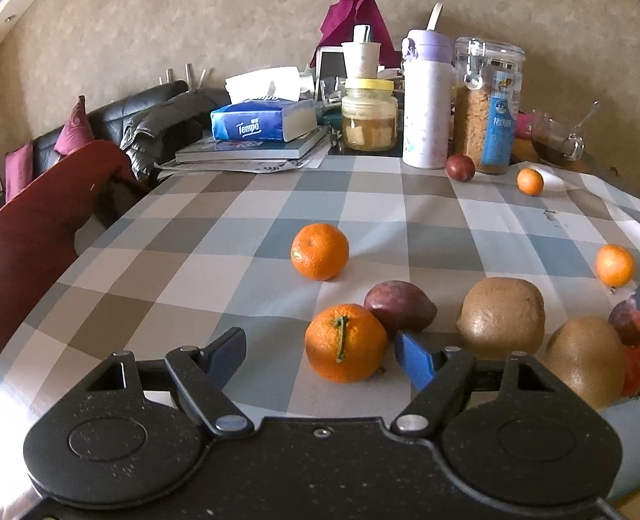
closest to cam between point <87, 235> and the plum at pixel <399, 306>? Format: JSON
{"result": "plum at pixel <399, 306>"}

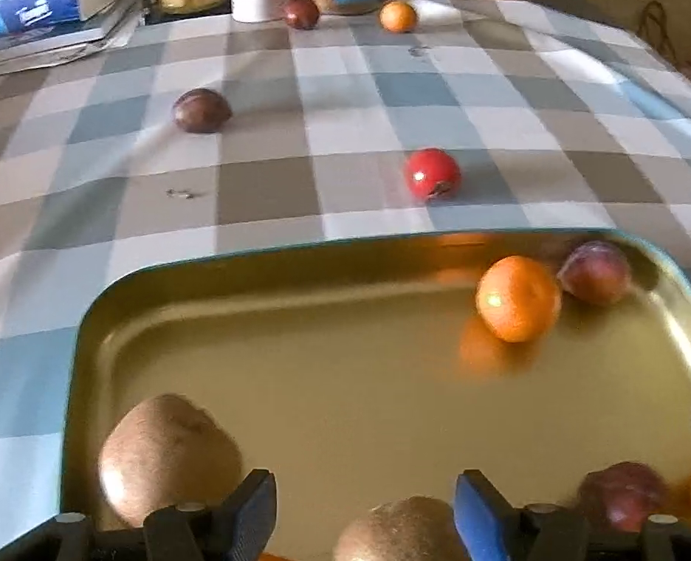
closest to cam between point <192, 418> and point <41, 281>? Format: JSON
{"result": "point <192, 418>"}

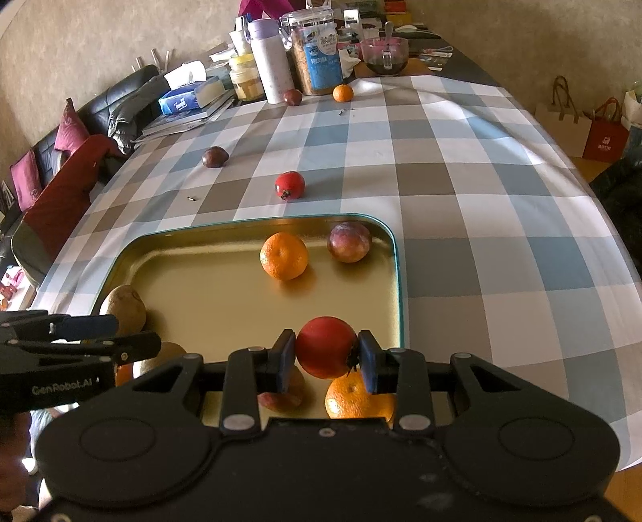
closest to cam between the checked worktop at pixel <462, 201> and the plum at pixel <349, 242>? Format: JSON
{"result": "plum"}

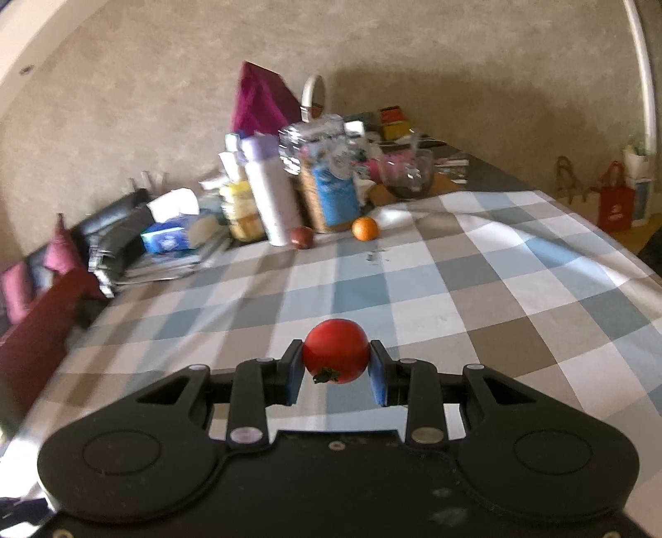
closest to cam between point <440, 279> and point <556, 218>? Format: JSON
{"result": "point <440, 279>"}

